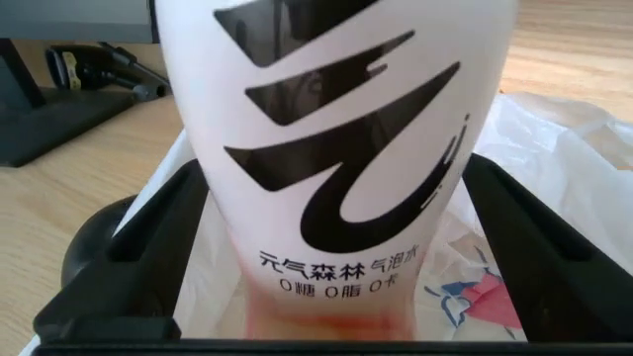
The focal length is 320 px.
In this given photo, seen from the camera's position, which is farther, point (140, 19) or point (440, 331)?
point (140, 19)

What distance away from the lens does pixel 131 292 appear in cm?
6.7

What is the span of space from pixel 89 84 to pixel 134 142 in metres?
0.211

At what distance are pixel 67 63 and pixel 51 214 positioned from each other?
31.6 centimetres

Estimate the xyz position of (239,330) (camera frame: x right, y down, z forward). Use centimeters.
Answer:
(-3.8, 7.6, 16.2)

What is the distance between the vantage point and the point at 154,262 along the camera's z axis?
0.075 metres

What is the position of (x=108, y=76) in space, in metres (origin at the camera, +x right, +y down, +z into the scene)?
(-0.298, -0.148, 0.463)

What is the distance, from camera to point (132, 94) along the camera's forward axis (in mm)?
434

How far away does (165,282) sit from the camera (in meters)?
0.081

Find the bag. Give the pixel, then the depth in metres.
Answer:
[564,138], 0.189 metres

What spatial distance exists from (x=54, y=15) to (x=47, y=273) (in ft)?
0.764

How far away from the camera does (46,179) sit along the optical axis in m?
0.292

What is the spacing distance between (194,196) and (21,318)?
16.1 centimetres

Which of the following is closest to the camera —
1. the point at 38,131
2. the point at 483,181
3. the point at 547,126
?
the point at 483,181

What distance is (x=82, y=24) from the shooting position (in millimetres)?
285

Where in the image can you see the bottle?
[336, 148]

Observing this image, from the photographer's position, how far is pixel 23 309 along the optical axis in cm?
18.2

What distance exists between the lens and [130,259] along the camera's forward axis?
3.02 inches

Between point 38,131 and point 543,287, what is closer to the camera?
point 543,287
